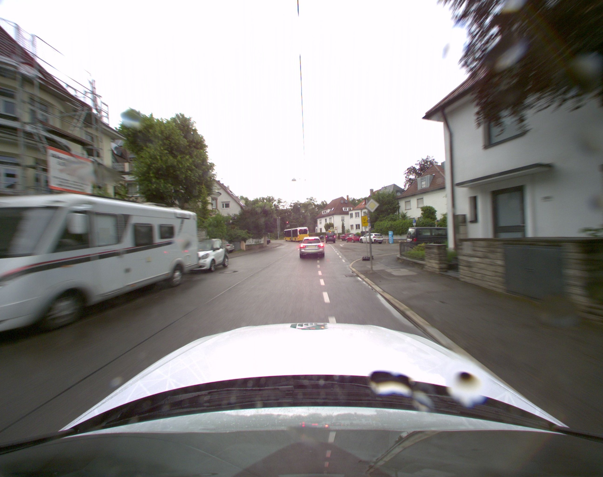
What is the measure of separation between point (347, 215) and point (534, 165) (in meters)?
63.9

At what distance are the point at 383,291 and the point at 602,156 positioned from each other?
6326 millimetres

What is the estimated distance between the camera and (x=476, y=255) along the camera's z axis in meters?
5.97

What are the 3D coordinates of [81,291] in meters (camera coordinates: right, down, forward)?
(-4.56, 1.08, 4.58)

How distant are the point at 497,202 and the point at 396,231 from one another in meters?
28.0

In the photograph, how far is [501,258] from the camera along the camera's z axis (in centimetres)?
518

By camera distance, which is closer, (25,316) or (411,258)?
(25,316)

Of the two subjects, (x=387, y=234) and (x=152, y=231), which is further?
(x=387, y=234)

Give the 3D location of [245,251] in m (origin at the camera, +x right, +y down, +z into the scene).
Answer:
(-7.68, 1.79, 28.92)

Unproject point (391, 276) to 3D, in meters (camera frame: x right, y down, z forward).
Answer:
(3.09, 1.38, 8.14)

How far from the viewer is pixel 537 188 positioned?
686 centimetres

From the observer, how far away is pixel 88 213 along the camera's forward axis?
4518 mm

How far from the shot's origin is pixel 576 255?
3693mm

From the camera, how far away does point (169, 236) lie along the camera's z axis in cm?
729

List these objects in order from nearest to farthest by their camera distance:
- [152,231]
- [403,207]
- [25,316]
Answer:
[25,316] < [152,231] < [403,207]

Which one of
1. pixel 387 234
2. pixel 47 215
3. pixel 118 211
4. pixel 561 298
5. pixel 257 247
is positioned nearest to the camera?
pixel 561 298

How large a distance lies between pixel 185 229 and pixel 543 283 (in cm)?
973

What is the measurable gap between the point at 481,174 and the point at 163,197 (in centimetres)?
2355

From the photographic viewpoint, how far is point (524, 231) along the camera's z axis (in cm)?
736

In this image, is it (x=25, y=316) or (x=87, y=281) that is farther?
(x=87, y=281)

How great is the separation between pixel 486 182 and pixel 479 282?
13.0 ft

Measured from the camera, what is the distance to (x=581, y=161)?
5985 mm

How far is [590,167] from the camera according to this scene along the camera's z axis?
5851mm
